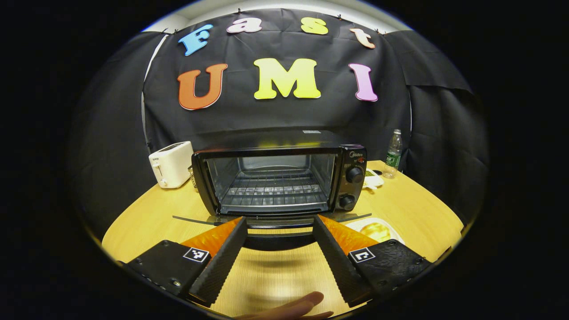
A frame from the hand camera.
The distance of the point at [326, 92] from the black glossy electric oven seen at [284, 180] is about 53 cm.
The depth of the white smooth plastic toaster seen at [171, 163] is 37 cm.
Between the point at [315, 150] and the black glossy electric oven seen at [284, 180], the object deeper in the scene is the black glossy electric oven seen at [284, 180].
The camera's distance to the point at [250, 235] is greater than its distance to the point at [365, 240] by 6 cm.
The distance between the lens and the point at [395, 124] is 66 cm.
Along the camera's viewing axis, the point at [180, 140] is 62 cm out.
